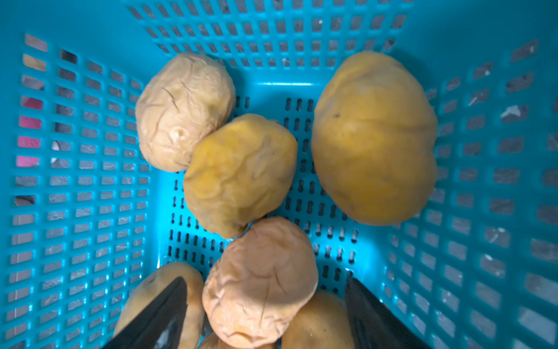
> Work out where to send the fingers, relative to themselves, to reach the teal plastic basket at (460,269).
Right by 8.6cm; up by 1.3cm; back by 0.1cm.
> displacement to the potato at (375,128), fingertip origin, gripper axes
Right by 4.8cm; up by 6.5cm; forward by 2.7cm.
